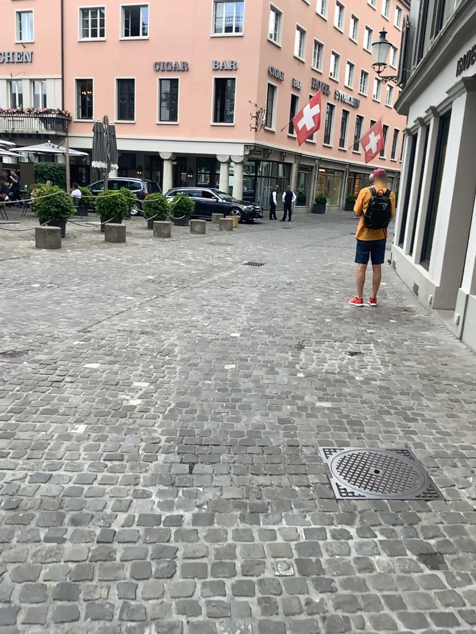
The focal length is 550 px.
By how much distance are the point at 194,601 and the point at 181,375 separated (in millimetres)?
2307

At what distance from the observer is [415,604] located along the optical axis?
1.89 m

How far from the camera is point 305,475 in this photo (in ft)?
8.99

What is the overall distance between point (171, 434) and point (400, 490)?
50.3 inches

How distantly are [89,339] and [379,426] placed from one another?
2599 millimetres

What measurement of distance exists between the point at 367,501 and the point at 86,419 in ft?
5.58

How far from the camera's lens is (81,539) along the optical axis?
7.19ft

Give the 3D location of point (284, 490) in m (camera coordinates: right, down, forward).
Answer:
(0.22, 0.83, 2.60)

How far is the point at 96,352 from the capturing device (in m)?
4.45

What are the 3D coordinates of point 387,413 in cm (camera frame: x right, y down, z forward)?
(96, 63, 353)

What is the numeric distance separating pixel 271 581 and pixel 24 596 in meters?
0.86

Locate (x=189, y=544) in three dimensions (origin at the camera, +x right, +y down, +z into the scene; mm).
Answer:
(-193, 908, 2181)

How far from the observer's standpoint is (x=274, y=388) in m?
3.91

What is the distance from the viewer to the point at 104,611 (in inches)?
71.3

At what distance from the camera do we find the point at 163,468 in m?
2.77

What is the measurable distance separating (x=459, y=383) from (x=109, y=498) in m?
2.82

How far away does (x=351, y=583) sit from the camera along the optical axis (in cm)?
198

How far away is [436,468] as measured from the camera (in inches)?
113
